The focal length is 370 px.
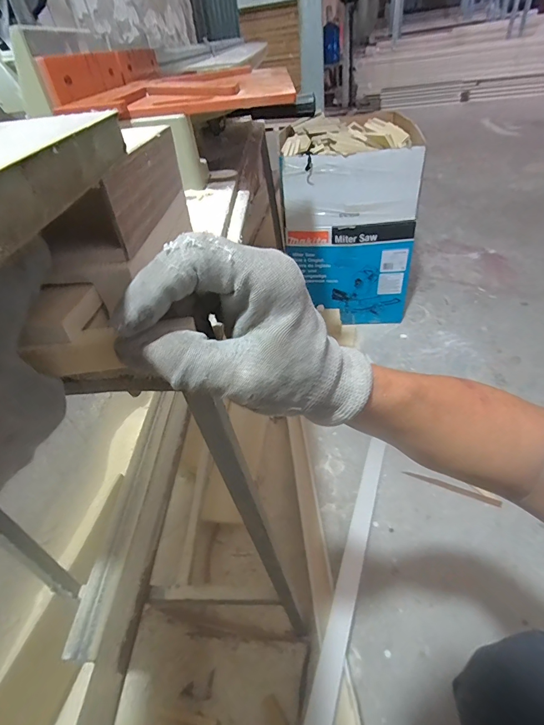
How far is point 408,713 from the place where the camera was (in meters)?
0.569

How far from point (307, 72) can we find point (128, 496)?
1.555m

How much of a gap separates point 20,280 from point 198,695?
0.746 m

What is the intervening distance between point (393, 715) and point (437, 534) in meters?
0.310

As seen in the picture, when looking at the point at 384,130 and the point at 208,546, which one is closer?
the point at 208,546

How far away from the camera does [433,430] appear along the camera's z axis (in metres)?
0.241

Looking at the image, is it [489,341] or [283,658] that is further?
[489,341]

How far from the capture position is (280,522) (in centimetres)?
82.3

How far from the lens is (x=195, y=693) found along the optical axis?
0.613 metres

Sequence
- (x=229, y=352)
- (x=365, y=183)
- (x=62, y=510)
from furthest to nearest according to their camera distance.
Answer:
(x=365, y=183) > (x=62, y=510) > (x=229, y=352)

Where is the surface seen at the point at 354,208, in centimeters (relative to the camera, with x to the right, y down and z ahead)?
(23.9, -44.3, 106.5)

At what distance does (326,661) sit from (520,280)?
1472 millimetres

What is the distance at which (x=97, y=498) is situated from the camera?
33.83 inches

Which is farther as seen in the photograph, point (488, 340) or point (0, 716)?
point (488, 340)

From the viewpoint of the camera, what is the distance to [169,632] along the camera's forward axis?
679 millimetres

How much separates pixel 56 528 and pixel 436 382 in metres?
0.823

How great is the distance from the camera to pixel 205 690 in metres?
0.614

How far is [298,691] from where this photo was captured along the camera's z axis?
0.610 m

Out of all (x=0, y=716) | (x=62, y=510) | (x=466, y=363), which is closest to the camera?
(x=0, y=716)

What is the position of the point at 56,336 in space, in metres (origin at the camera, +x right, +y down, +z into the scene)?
(-0.095, -0.011, 0.163)

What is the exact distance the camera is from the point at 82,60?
433 mm

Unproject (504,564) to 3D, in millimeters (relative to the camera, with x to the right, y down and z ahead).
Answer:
(447, 388, 712)

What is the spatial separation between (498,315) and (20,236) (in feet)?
4.891
